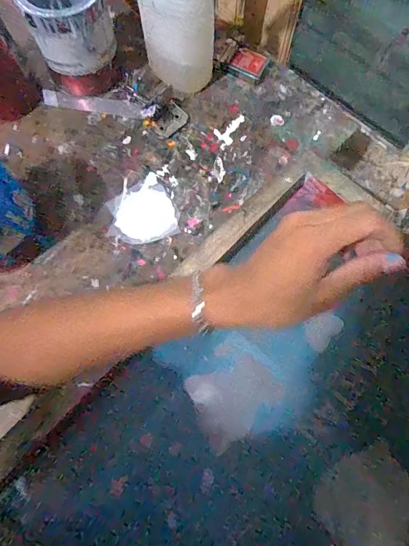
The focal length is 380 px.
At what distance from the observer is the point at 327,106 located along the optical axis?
1.861 ft

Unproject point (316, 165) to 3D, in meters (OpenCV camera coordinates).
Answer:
(0.153, -0.149, 0.499)

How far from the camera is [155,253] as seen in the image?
503mm

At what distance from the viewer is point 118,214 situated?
51.5cm

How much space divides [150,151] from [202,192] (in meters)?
0.103

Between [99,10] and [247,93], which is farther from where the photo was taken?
[247,93]

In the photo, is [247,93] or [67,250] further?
[247,93]

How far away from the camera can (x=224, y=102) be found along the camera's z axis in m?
0.560

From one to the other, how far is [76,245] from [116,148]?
0.510 ft

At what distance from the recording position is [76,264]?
1.628ft

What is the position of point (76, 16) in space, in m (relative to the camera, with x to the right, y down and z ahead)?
(-0.160, -0.319, 0.440)

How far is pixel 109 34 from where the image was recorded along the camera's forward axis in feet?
1.687

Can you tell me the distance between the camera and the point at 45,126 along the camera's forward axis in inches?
21.80

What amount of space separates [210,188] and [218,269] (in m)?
0.253

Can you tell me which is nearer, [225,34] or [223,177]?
[223,177]

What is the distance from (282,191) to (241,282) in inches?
9.38

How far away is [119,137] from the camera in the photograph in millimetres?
547

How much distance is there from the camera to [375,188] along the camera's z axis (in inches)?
27.85

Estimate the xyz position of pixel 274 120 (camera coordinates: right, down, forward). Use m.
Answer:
(0.108, -0.238, 0.557)

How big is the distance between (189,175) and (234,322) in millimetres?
304

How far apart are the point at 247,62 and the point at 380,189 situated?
13.92 inches
